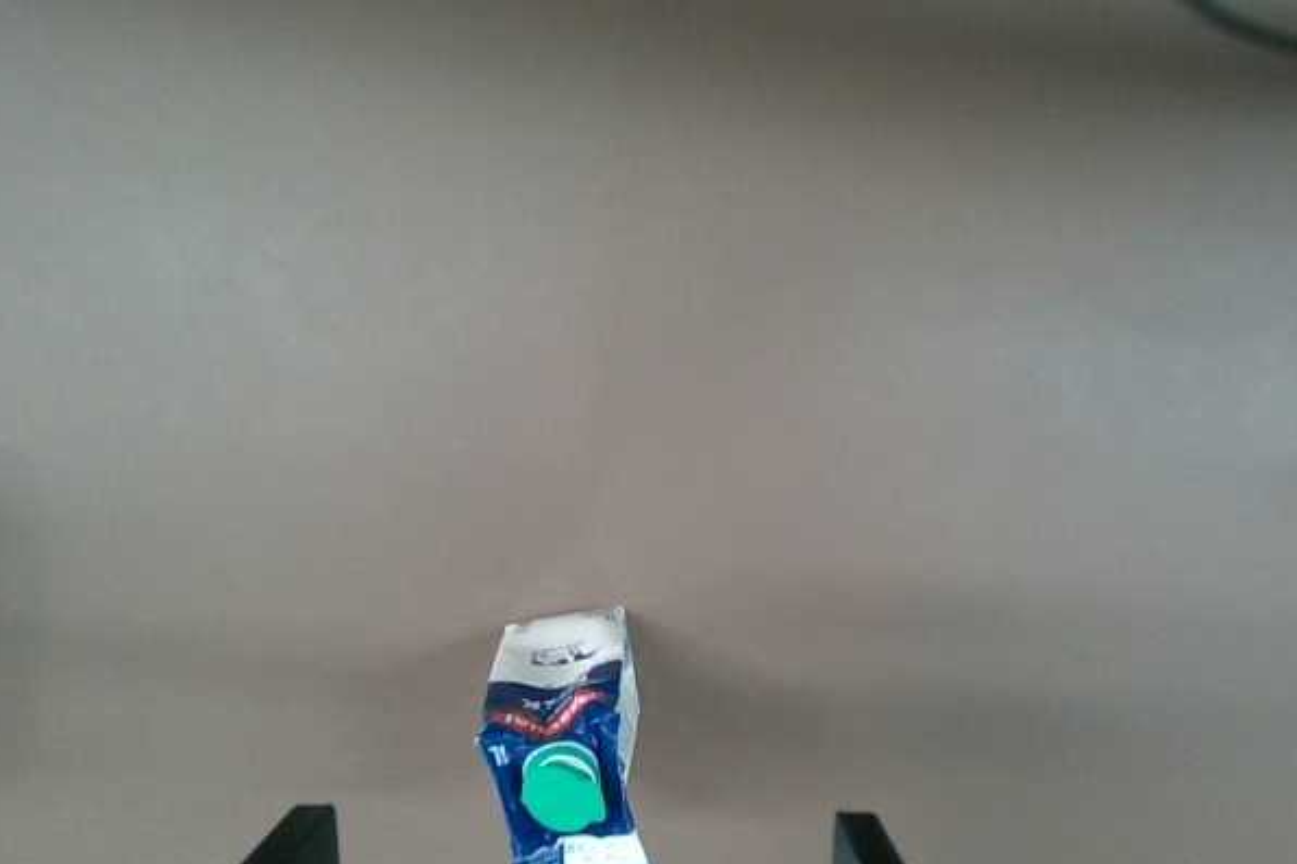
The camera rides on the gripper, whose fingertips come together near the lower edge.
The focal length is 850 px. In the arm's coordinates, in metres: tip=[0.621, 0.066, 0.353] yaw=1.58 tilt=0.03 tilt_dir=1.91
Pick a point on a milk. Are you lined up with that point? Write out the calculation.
Milk: pixel (564, 762)
Where the gripper would land: (612, 560)
Offset right in the picture ≈ -0.017 m
Offset up in the picture ≈ -0.054 m
Picture right, in the arm's axes = (cos(yaw), sin(yaw)) = (cos(1.58), sin(1.58)) = (-0.009, 1.000)
Picture up, in the arm's axes = (-sin(yaw), cos(yaw)) = (-1.000, -0.009)
Move = offset right × picture right + offset up × picture up = -0.017 × (-0.009, 1.000) + (-0.054) × (-1.000, -0.009) = (0.054, -0.017) m
New position = tip + move = (0.621, 0.066) + (0.054, -0.017) = (0.675, 0.049) m
Length of the move = √(0.054² + (-0.017)²) = 0.057 m
Lined up (within 0.02 m)? 0.057 ≥ 0.02, so no
